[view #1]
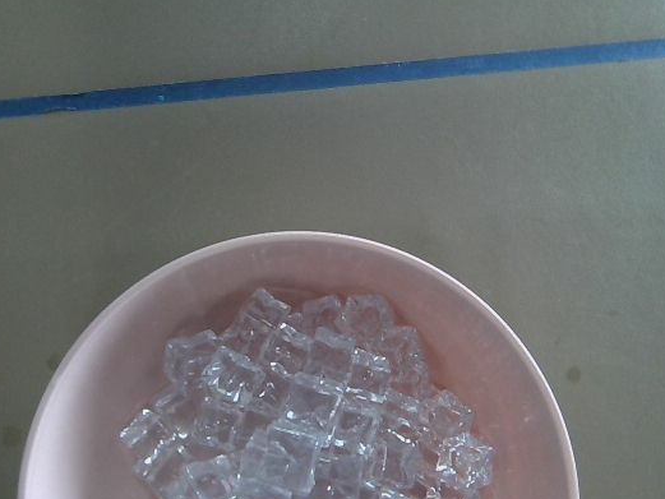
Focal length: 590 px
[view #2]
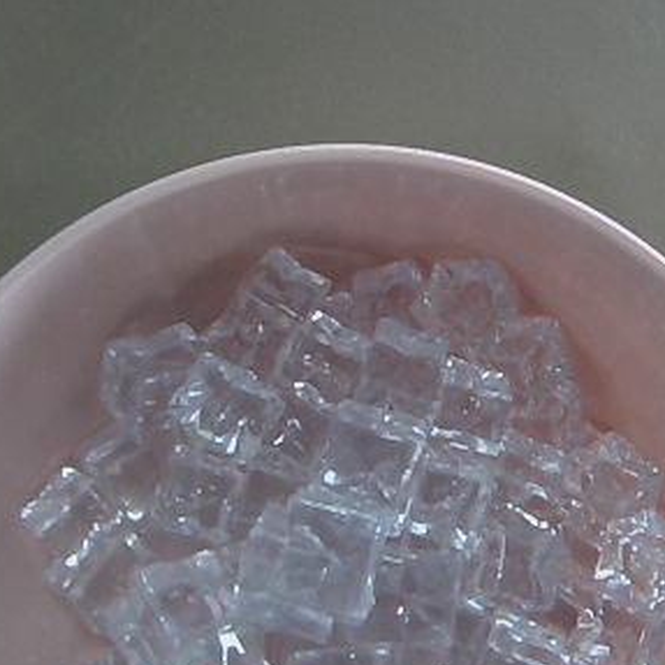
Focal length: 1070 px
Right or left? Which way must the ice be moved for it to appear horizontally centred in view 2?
right
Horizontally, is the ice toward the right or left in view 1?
left
